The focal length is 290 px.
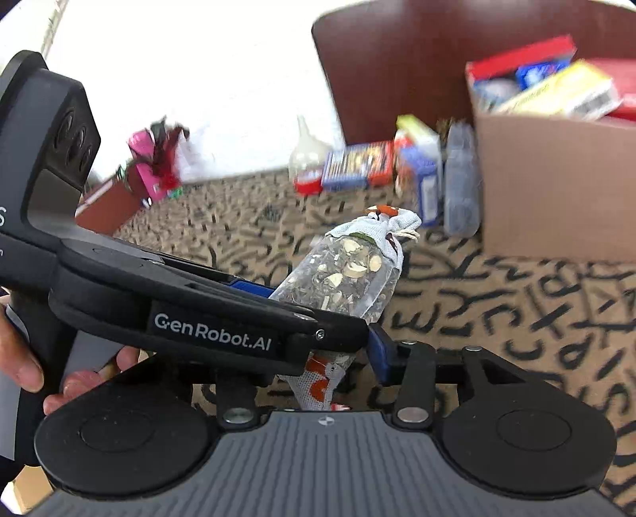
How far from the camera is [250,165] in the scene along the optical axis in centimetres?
60.7

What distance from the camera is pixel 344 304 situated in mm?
136

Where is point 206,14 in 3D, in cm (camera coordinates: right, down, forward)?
(-23.0, -46.4, 39.1)

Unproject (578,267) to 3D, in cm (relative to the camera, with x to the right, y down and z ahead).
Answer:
(19.8, 0.8, 17.0)

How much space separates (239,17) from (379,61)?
0.272m

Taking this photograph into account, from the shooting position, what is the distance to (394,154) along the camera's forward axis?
35.2 cm

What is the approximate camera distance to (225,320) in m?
0.075

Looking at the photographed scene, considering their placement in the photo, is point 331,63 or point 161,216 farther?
point 161,216

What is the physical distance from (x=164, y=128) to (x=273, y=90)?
310mm

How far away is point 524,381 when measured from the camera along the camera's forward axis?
62 millimetres

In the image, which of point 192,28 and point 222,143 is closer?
point 192,28

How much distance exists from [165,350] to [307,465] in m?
0.046

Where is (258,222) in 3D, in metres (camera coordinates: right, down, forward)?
(-0.087, -0.046, 0.376)

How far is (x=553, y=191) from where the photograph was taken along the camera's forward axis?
0.154 meters

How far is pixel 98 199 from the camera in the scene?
55.0 centimetres

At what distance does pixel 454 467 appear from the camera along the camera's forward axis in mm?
40

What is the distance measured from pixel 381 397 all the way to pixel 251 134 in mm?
547

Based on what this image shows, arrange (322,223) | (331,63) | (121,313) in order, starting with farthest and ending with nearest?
(331,63), (322,223), (121,313)

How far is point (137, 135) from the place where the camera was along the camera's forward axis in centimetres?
58.8

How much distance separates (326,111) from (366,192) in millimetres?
216

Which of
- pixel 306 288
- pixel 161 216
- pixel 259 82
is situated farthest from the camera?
pixel 161 216

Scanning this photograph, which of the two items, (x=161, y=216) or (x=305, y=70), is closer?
(x=305, y=70)

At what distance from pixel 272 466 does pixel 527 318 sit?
184 millimetres
